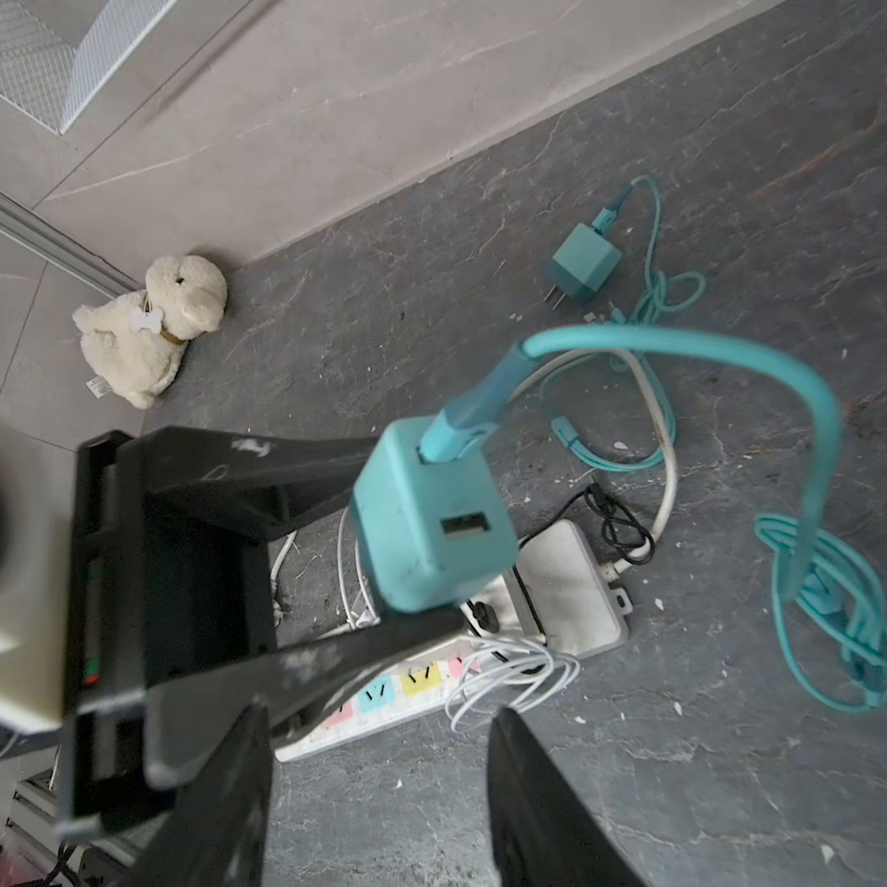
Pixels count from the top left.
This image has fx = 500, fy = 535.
The gap from the gripper tips to the plug seen at <431, 522> is around 4.0 centimeters.
